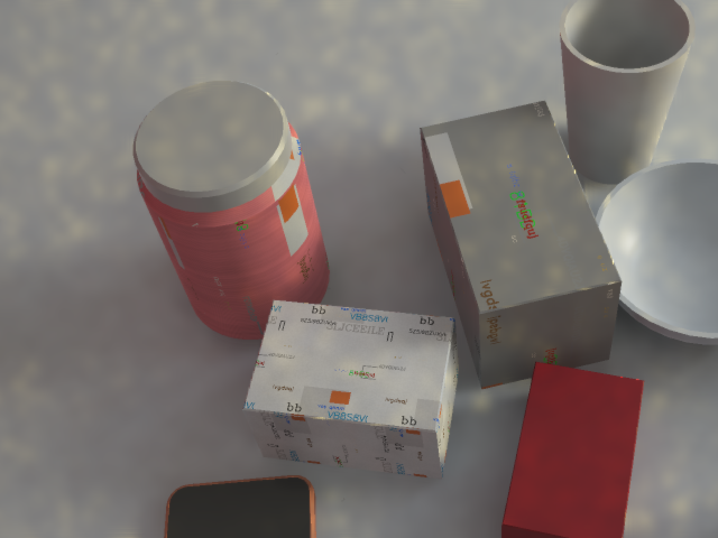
Input: How far from the camera would you say the cup near (620, 98) is? (in metres)
Output: 0.546
Input: distance from camera to the jar near (231, 203)? (in metres)
Output: 0.485
Input: Is the box near (355, 388) nearer than 0.3 metres to the camera or not? True or false?
Output: False.
